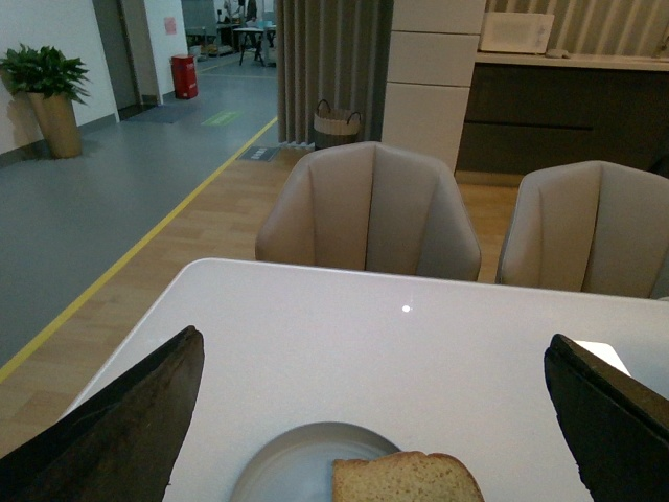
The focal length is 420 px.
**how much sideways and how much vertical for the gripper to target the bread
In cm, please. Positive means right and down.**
6.1, 32.0

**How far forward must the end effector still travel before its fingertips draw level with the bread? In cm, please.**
16.6

